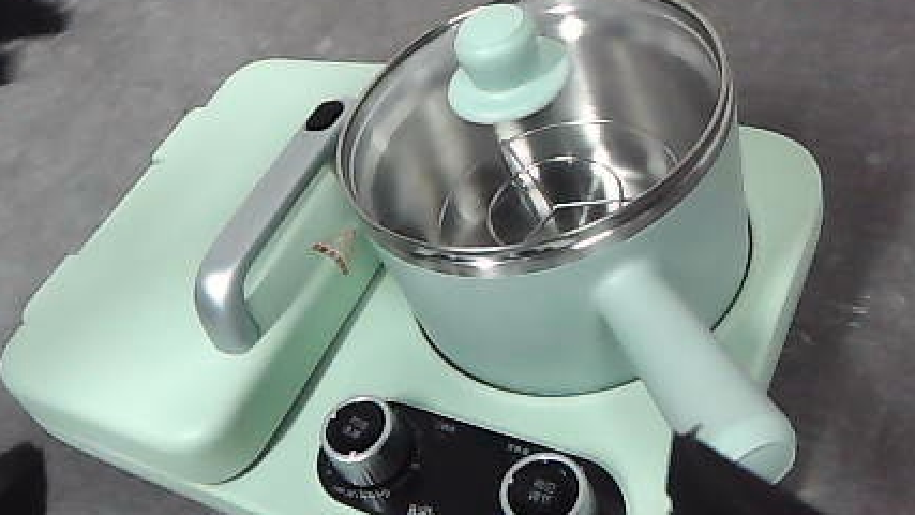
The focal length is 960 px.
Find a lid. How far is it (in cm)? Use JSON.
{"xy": [536, 129], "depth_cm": 38.9}
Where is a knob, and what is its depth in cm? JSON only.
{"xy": [545, 490], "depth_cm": 35.4}
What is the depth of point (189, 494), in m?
0.459
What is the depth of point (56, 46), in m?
0.946
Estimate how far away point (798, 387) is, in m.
0.421
